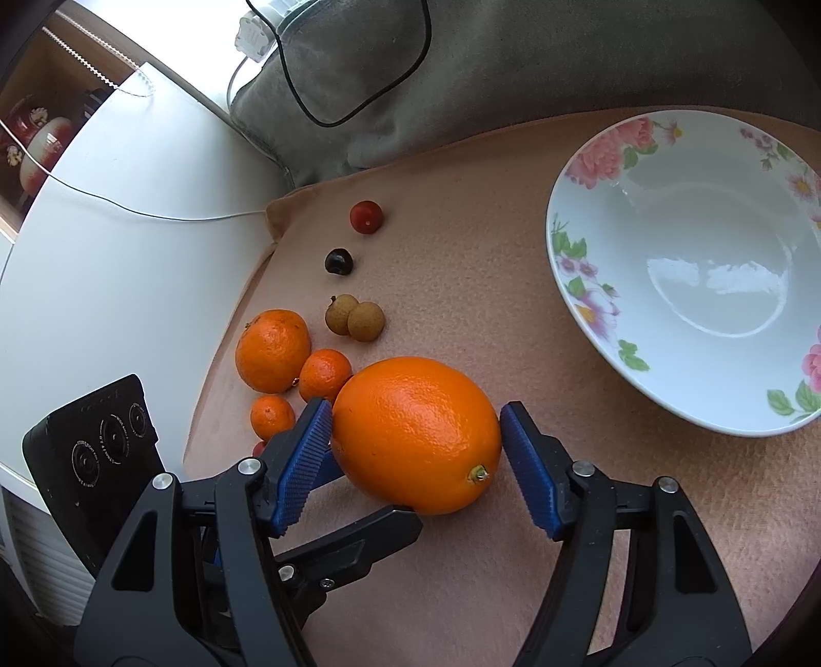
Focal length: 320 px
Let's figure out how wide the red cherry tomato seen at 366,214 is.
3.1cm.

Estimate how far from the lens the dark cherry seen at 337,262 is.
26.8cm.

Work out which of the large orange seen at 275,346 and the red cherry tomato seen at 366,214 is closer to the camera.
The large orange.

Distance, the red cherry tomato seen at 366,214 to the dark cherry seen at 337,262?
5.1cm.

